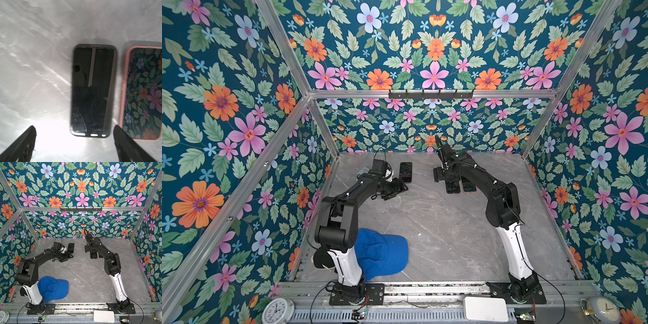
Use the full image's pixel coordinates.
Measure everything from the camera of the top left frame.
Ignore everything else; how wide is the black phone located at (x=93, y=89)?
About 0.072 m.
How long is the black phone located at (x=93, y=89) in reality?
About 0.153 m.
